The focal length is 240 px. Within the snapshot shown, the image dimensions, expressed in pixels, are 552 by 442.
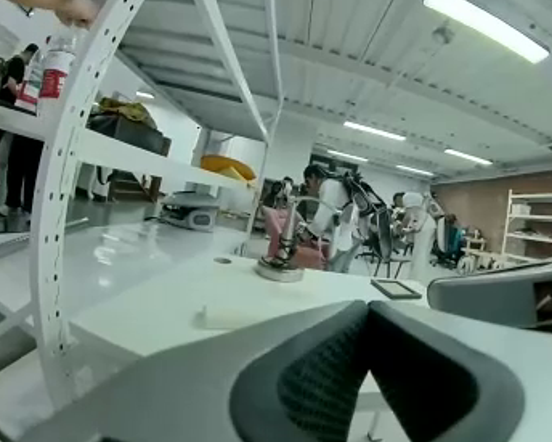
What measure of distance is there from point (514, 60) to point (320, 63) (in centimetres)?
222.0

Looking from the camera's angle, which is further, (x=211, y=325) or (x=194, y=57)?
(x=194, y=57)

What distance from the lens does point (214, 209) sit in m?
1.736

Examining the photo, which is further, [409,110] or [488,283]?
[409,110]

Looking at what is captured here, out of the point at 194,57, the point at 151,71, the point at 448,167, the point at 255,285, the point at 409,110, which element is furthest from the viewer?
the point at 448,167

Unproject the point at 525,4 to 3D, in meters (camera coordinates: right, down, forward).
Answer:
(1.527, -1.449, 0.615)

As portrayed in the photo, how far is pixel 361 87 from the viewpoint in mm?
3039

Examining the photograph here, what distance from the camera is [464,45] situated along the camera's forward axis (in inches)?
57.93

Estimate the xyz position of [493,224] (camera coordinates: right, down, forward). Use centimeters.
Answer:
(432.5, 24.2, 363.3)

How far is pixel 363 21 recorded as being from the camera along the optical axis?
176.5 cm

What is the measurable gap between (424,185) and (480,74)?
296.0 cm

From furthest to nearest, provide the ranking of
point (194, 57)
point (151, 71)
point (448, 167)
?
point (448, 167) → point (151, 71) → point (194, 57)

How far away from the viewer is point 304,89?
11.984 ft

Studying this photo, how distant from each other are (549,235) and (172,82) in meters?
5.794

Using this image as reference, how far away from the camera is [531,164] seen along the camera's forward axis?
116.14 inches

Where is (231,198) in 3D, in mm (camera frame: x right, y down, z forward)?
(-825, -407, 4713)

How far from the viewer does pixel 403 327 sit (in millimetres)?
80

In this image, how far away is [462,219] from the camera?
4220mm

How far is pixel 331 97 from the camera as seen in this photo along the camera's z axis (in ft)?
12.052

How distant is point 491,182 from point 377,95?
3.342 meters

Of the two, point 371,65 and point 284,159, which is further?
point 284,159

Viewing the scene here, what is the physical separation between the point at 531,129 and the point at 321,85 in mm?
3612

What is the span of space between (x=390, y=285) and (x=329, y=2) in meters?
2.410
